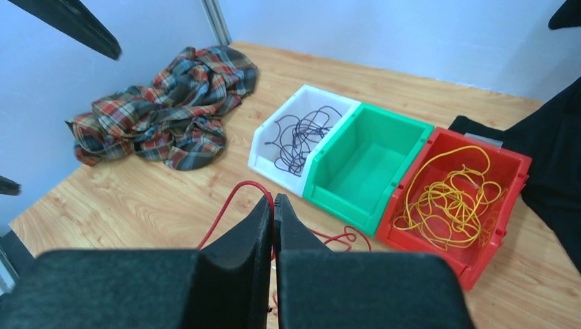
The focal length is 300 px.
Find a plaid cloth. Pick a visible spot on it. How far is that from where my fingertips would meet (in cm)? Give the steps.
Where the fingertips would meet: at (276, 201), depth ≈ 14.9 cm
Plaid cloth: at (156, 121), depth ≈ 58.7 cm
Forward = object depth - fingertip depth = 58.7 - 14.9 = 43.8 cm
Right of the fingertips ≈ -25.7 cm
Down from the fingertips ≈ -10.2 cm
Distance = sqrt(forward^2 + right^2 + down^2) = sqrt(43.8^2 + (-25.7)^2 + (-10.2)^2) = 51.8 cm
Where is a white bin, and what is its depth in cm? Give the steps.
Position in the image: (309, 99)
Edges: (269, 178), (324, 90)
Size in pixels = sqrt((324 - 269)^2 + (178 - 90)^2) = 104 px
True size ≈ 18.5 cm
Distance from the camera = focal length * true size / size in pixels = 300 * 18.5 / 104 = 53.4 cm
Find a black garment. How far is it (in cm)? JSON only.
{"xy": [543, 137], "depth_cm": 37.3}
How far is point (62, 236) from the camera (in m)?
0.534
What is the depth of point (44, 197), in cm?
61.4
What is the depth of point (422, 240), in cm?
35.9
